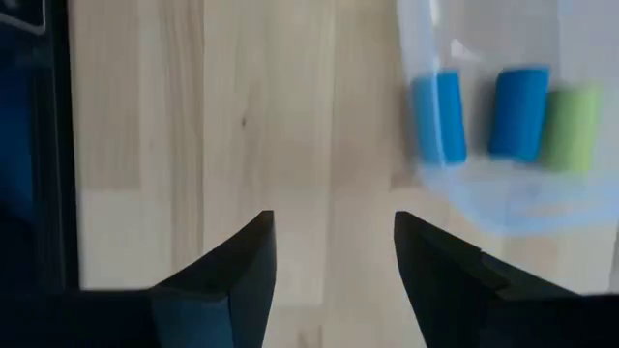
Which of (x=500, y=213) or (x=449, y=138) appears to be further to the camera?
(x=500, y=213)

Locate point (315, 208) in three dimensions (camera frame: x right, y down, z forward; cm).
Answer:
(0.3, 2.6, 24.2)

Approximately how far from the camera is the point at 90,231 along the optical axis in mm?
238

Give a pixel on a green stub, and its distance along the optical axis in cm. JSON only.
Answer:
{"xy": [571, 130], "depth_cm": 21.5}

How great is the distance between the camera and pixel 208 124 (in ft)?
0.76

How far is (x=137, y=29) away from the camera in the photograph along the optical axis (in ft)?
0.73

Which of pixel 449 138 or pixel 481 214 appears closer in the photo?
pixel 449 138

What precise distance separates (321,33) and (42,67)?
0.638 feet

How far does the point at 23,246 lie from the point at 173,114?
14.8 cm

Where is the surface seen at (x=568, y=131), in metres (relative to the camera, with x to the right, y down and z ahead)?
(0.177, -0.029, 0.216)

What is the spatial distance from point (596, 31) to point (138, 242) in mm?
378

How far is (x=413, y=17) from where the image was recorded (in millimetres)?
227

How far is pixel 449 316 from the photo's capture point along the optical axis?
7.0 cm

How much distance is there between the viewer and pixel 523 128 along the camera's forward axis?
0.685 ft

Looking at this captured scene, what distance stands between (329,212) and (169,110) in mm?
140

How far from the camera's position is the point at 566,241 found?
0.25 meters

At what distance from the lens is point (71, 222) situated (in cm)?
23.5

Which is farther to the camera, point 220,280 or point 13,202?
point 13,202
